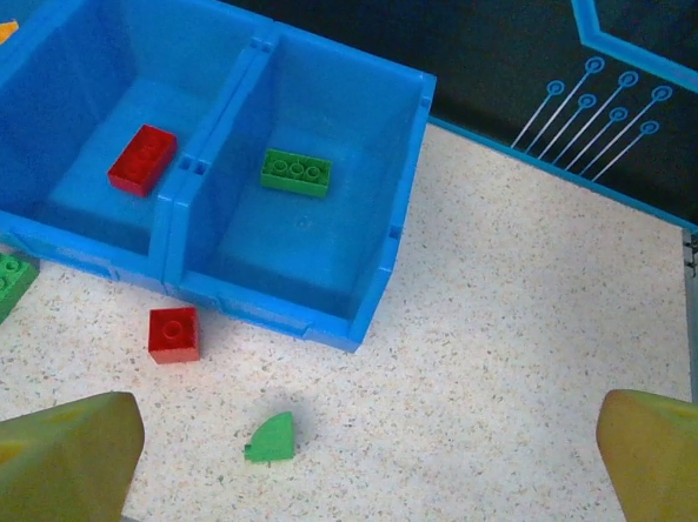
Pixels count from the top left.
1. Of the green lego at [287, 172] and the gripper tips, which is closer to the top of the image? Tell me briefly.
The green lego at [287, 172] is nearer the top of the image than the gripper tips.
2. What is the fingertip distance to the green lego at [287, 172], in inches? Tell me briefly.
Close to 14.9 in.
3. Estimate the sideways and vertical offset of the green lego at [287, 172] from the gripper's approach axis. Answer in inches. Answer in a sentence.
The gripper should go 3.0 in to the left and 2.5 in down.
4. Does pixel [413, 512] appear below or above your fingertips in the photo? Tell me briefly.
In the photo, pixel [413, 512] is below the fingertips.
